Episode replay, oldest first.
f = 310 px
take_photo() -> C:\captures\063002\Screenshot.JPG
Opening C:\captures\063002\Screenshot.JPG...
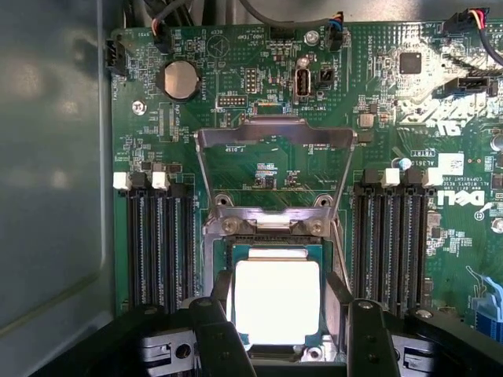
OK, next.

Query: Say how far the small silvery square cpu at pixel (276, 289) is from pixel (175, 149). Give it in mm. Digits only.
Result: 92
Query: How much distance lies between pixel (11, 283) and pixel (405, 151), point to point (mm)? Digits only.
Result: 185
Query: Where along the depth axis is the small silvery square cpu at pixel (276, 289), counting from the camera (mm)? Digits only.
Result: 141
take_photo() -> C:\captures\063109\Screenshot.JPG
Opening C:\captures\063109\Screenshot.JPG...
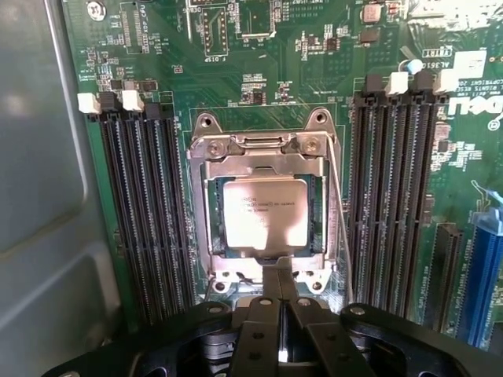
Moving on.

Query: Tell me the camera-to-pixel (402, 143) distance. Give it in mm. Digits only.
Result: 147
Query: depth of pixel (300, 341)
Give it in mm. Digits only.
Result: 94
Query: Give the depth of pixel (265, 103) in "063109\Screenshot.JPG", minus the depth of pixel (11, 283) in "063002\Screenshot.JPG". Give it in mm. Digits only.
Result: 39
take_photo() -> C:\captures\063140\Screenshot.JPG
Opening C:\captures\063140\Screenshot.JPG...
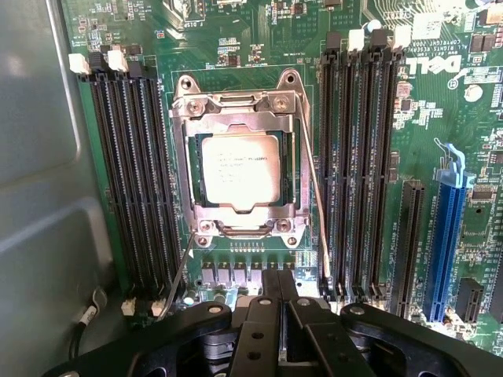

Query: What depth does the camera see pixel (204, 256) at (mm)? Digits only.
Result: 199
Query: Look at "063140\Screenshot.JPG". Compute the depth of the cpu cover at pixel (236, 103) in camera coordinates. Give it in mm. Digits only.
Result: 162
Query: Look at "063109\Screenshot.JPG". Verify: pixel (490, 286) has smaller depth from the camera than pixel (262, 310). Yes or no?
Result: No
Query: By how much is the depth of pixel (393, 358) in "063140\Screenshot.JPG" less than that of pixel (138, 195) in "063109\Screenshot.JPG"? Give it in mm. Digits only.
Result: 72
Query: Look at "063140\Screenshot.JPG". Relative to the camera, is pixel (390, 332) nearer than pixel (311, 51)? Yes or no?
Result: Yes
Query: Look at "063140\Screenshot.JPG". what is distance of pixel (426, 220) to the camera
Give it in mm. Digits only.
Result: 179
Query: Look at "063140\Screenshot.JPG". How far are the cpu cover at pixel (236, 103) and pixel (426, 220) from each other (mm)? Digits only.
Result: 128
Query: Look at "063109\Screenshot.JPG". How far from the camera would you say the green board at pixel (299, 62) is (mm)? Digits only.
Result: 142
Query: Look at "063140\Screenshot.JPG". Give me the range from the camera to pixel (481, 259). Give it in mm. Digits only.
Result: 184
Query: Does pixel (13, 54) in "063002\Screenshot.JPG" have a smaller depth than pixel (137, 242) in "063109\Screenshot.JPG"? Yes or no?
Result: Yes
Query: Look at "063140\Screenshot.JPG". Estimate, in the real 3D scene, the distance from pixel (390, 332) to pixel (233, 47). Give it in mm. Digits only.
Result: 144
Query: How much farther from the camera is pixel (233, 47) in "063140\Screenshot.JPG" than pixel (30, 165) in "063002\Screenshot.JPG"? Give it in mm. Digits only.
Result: 41
